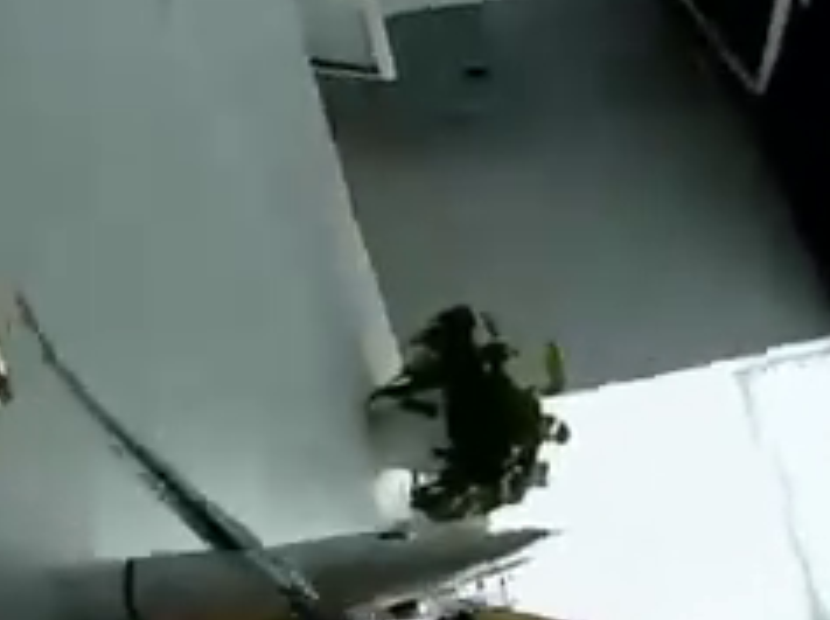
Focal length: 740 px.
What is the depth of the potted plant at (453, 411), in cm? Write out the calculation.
Physical span ≈ 27.0 cm
Edges: (394, 382), (541, 456)
Span in the image = √((541 - 394)² + (456 - 382)²) = 165 px
Depth = focal length · physical span / span in the image = 740 · 27.0 / 165 = 121.1 cm
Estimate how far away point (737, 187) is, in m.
3.055
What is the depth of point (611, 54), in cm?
350.3
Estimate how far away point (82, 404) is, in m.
0.303
